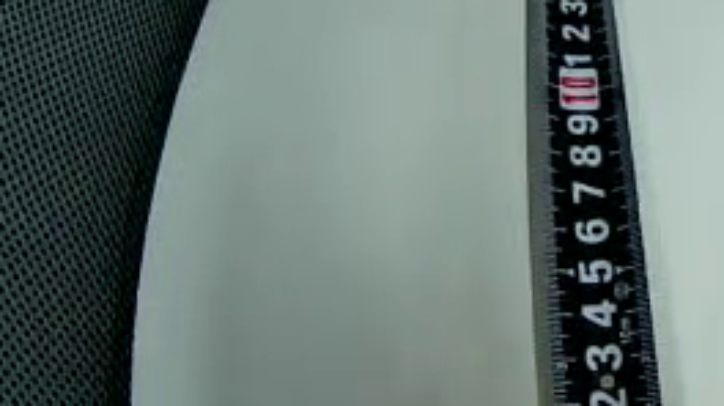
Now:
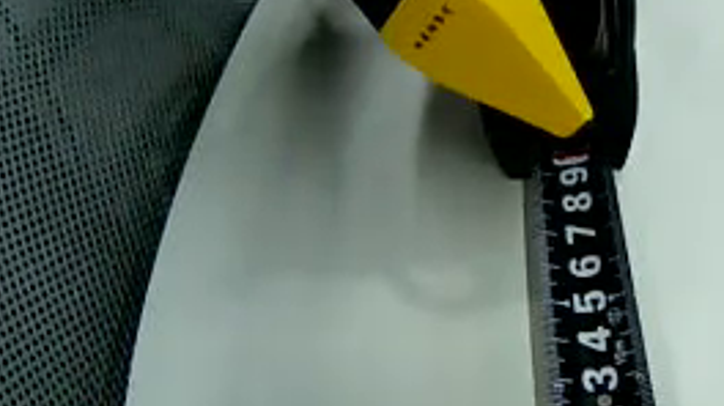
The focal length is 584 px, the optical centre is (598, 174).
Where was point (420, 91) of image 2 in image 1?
out of view
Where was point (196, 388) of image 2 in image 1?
[266, 20]
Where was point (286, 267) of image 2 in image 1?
out of view
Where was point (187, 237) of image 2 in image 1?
out of view
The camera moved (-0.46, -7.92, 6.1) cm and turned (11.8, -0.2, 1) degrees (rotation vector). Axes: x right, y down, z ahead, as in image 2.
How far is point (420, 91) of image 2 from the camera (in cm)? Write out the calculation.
In image 1: out of view, so can't triangulate
Estimated depth ≈ 19.8 cm
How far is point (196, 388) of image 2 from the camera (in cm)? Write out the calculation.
In image 1: (266, 20)
Lens distortion: too large to triangulate
Estimated depth ≈ 13.4 cm
